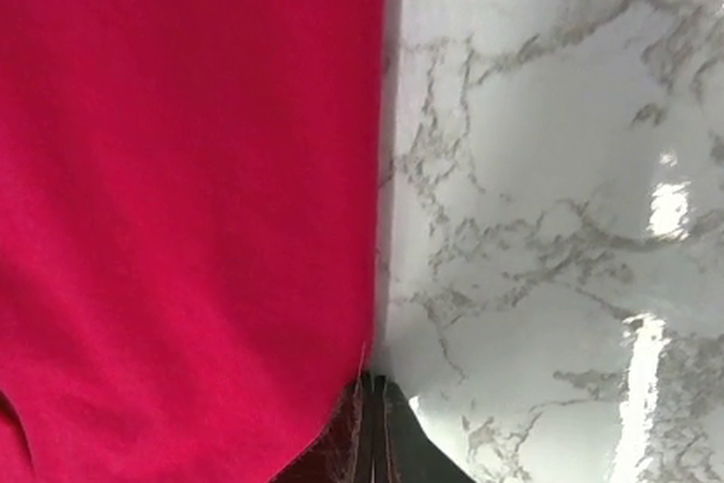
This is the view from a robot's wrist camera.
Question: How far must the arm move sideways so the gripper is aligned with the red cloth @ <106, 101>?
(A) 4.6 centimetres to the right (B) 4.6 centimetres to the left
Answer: B

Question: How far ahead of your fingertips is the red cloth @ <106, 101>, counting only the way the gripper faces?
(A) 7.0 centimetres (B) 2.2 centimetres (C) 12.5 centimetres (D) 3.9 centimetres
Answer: B

